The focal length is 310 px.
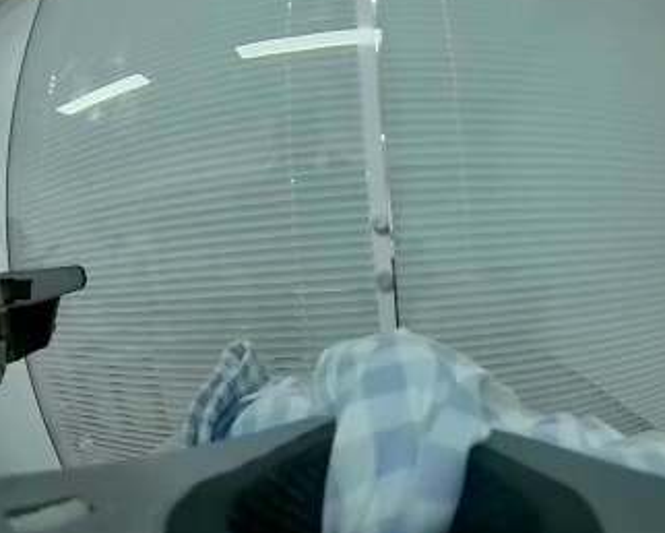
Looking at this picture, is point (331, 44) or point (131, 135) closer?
point (331, 44)

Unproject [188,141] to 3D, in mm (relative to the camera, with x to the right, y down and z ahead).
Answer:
(-324, -272, 655)

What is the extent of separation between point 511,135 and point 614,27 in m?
0.47

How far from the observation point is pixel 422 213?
58.0cm

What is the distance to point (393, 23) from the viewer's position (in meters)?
0.56

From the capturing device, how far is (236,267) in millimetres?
660

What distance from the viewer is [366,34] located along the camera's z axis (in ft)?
1.82

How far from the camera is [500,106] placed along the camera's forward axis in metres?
0.54

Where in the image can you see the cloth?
[387,449]

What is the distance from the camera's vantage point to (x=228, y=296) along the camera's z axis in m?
0.67

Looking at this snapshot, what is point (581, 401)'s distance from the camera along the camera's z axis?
0.55 meters

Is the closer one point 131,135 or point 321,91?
point 321,91

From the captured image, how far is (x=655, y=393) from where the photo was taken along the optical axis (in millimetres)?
511

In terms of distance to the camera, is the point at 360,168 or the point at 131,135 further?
the point at 131,135

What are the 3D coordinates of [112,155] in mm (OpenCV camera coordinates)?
(-549, -264, 690)

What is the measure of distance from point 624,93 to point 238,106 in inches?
35.13

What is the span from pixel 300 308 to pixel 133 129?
23.17 inches

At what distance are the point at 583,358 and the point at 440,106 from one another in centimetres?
63.9
